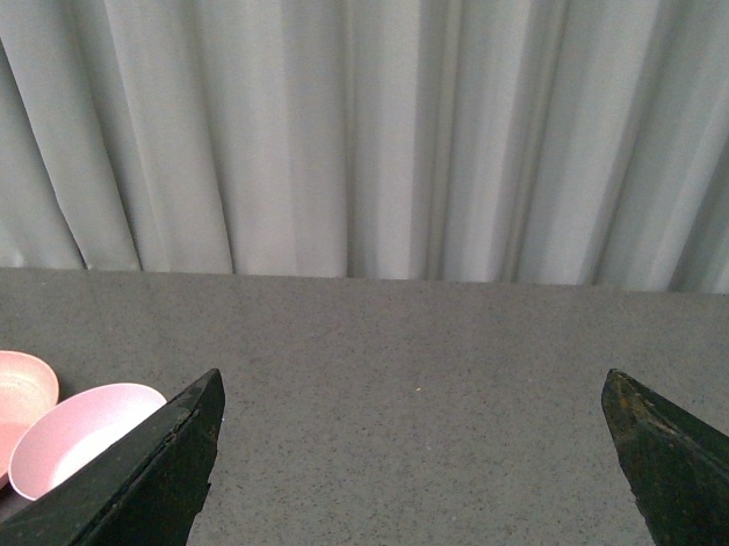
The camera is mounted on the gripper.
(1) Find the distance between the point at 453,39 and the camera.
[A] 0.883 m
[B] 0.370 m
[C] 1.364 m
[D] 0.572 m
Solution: [D] 0.572 m
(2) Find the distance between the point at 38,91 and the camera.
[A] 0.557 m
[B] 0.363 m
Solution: [A] 0.557 m
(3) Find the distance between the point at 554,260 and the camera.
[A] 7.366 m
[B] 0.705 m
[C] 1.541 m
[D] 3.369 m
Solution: [B] 0.705 m
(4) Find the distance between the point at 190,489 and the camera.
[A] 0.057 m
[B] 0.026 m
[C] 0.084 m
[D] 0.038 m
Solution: [C] 0.084 m
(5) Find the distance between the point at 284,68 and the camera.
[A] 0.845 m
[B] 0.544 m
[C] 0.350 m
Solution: [B] 0.544 m
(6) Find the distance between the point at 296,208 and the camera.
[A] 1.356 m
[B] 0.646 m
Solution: [B] 0.646 m
